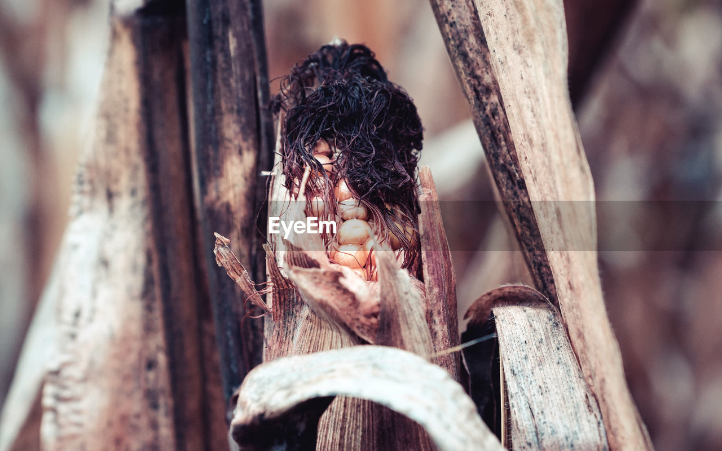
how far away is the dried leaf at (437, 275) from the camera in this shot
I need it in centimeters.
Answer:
17.1
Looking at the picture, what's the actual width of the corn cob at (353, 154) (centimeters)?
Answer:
5.3
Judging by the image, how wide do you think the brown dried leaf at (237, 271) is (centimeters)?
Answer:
0.6
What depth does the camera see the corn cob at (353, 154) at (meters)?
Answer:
0.188
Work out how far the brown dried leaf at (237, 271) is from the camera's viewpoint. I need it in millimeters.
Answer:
180
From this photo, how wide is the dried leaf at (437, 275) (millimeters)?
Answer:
10
